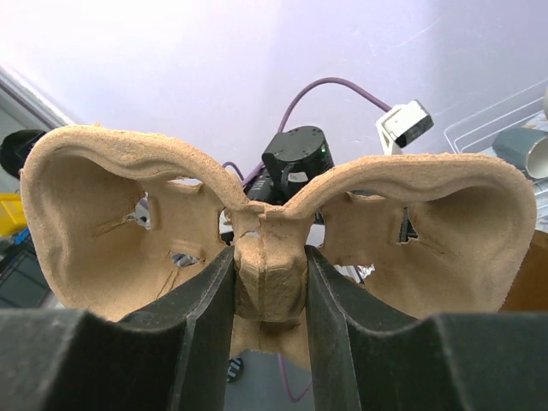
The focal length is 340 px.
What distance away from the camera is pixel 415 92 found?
77.6 centimetres

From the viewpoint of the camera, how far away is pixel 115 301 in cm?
15.9

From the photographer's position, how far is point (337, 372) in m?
0.08

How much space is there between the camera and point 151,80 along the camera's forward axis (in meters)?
0.71

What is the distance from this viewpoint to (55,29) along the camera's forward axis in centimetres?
65.1

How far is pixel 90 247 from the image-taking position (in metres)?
0.15

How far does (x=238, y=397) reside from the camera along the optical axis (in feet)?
2.16

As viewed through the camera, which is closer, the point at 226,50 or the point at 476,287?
the point at 476,287

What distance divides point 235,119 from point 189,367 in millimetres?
744

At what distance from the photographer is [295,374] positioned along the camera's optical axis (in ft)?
2.39

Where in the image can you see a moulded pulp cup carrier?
(411, 232)

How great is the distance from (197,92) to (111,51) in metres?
0.18

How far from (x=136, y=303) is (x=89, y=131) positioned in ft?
0.28

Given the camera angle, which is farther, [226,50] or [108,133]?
[226,50]

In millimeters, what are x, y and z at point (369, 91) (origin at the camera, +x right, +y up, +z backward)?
(217, 270, -766)

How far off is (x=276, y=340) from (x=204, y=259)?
0.187 feet

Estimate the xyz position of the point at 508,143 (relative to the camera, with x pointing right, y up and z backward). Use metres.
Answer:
(0.465, 0.131, -0.661)

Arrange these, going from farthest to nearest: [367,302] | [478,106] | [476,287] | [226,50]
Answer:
[478,106]
[226,50]
[476,287]
[367,302]
